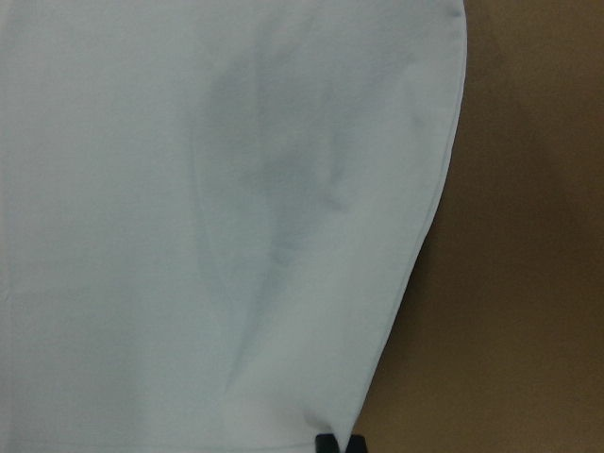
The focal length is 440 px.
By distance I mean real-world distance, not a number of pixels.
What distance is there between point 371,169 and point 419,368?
128mm

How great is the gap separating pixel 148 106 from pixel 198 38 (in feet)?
0.205

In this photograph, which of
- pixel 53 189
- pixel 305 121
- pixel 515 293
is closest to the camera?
pixel 515 293

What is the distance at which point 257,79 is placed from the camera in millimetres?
306

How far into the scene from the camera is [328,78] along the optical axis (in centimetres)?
29.5

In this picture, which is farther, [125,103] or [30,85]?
[30,85]

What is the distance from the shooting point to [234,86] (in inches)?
12.20

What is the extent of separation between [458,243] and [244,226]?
140 mm

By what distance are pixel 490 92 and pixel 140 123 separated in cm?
24.6

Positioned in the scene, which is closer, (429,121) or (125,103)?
(429,121)

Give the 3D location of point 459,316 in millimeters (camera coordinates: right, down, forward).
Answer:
(95, 56, 265)

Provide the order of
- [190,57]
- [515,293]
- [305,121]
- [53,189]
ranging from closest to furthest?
[515,293], [305,121], [190,57], [53,189]

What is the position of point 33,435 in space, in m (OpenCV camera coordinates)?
(-0.207, 0.162, 0.333)

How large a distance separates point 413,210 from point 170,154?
0.179 metres

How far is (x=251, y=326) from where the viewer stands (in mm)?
288

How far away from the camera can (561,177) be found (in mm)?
256

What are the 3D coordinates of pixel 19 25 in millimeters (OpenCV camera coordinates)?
(-239, -169, 365)

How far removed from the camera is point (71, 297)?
1.092 feet

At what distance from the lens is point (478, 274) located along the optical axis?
0.264 m

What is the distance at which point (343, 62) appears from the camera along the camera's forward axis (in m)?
0.293

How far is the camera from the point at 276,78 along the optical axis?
30.3 centimetres

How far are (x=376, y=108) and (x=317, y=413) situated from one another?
0.188 meters

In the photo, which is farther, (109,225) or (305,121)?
(109,225)
